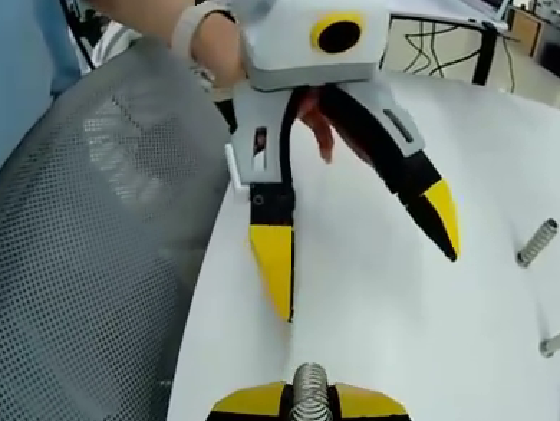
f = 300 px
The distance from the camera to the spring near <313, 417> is 3 inches.
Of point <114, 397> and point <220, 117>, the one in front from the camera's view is point <114, 397>.
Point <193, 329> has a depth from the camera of 8 inches.
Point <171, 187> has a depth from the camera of 11 inches.
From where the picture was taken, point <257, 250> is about 6 inches away.
